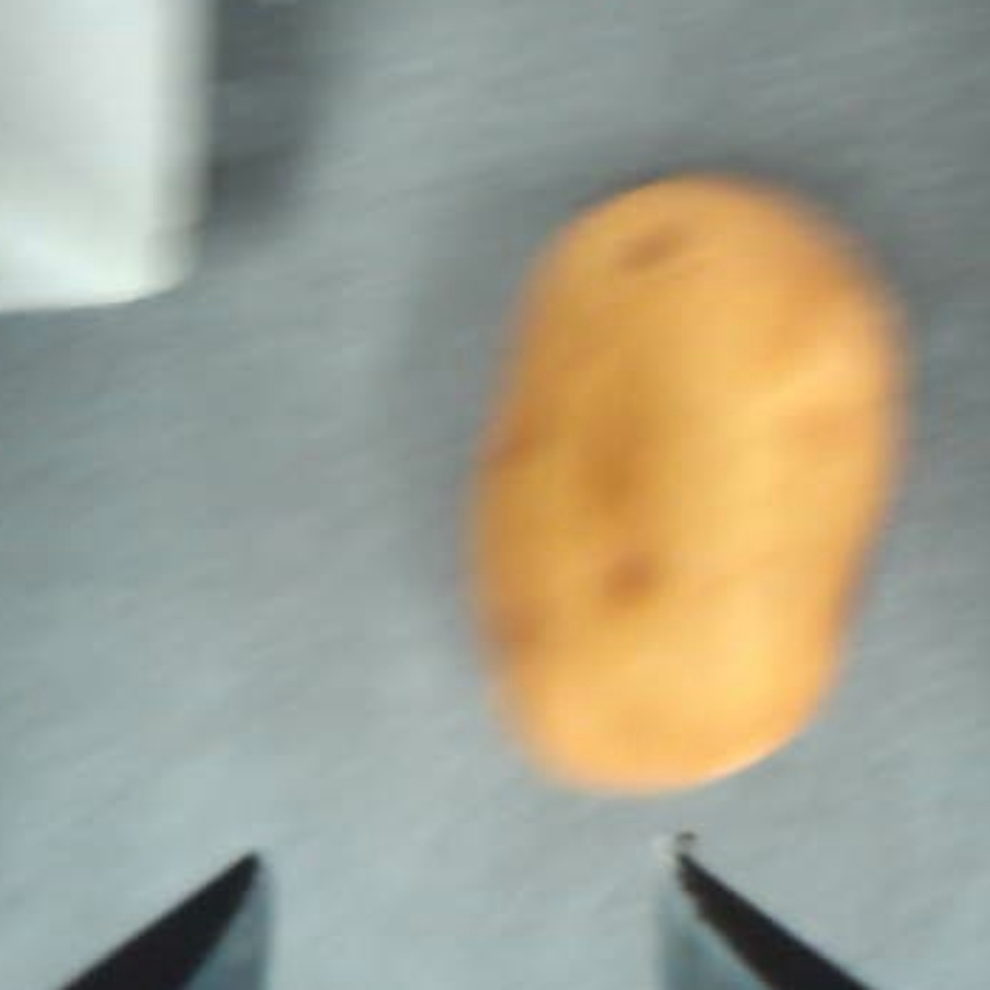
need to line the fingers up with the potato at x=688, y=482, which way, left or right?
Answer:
right
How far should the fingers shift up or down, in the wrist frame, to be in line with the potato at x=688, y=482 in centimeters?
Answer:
2.6 up
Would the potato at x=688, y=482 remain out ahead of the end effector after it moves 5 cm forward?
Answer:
yep
